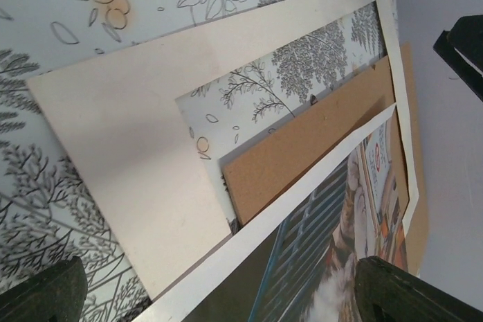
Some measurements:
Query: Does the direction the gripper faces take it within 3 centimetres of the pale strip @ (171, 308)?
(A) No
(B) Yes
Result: (A)
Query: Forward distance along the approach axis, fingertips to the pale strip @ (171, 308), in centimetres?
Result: 1.7 centimetres
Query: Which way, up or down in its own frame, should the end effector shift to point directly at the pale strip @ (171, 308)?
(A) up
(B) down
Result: (B)
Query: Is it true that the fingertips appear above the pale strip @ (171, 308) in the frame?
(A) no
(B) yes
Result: (B)
